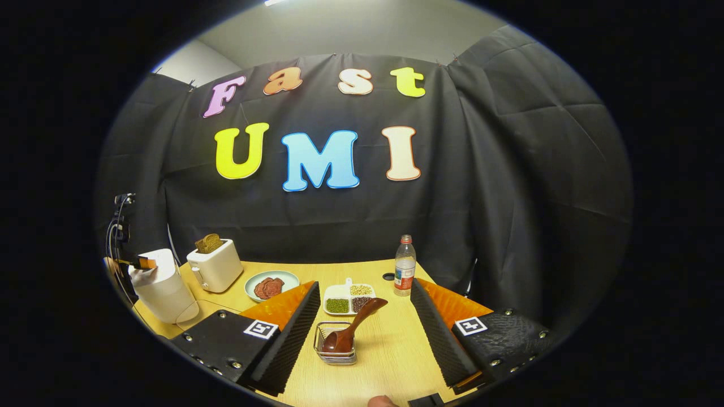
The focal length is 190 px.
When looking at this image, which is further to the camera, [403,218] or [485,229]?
[403,218]

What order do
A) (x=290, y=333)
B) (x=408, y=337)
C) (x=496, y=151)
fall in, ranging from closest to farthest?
1. (x=290, y=333)
2. (x=408, y=337)
3. (x=496, y=151)

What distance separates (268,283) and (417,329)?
1.631 ft

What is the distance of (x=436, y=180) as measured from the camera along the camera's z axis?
864 millimetres

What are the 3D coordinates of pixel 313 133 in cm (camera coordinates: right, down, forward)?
(-24.7, -40.5, 80.5)

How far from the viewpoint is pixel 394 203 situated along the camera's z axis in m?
0.88

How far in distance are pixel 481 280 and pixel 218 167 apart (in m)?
1.47

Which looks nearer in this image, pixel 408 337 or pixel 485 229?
pixel 408 337

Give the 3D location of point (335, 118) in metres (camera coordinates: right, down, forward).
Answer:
(-0.142, -0.496, 0.813)

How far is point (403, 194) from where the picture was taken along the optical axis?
0.88 metres

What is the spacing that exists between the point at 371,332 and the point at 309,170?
0.77m

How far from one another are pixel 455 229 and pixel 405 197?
1.001 ft

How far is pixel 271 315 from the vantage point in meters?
0.08

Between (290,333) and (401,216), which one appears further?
(401,216)

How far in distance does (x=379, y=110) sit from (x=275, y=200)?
74.5 centimetres

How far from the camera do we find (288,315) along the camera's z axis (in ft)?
0.27

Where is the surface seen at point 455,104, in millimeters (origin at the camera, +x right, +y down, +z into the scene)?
(517, -647, 779)

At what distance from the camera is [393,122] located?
33.29 inches

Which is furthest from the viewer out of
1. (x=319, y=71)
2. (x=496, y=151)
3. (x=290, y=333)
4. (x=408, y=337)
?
(x=319, y=71)

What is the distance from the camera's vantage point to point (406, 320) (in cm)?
38.0

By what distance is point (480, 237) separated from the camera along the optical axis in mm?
684

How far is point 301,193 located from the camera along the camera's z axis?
82.8cm

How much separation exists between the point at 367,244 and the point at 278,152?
68.1 cm
